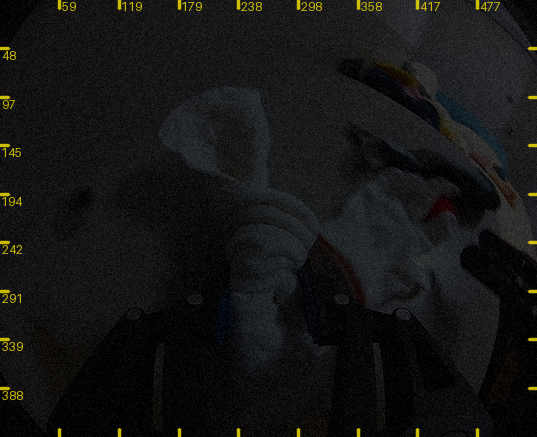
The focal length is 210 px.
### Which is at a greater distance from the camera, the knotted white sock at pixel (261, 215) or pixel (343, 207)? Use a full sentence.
Of the pair the knotted white sock at pixel (261, 215) and pixel (343, 207), the one farther out is pixel (343, 207).

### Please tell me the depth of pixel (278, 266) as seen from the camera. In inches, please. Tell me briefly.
From the lens, pixel (278, 266) is about 3.5 in away.

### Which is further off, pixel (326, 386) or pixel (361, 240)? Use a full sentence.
Of pixel (326, 386) and pixel (361, 240), the more remote from the camera is pixel (361, 240).

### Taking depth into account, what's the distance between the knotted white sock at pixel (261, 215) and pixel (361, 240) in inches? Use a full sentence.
The 3D distance between the knotted white sock at pixel (261, 215) and pixel (361, 240) comes to 3.5 in.

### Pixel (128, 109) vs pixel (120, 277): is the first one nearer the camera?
No.

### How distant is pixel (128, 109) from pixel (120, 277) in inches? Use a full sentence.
The vector from pixel (120, 277) to pixel (128, 109) has a length of 6.8 in.

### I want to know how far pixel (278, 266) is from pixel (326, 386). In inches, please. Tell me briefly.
Going straight from pixel (278, 266) to pixel (326, 386) covers 3.7 in.

